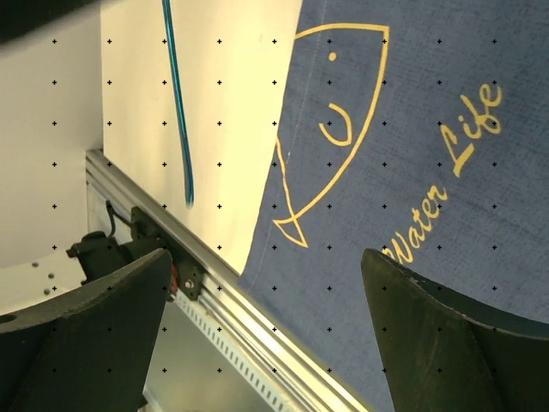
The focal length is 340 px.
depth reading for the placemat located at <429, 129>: 239mm
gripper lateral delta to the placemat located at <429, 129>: right 115mm
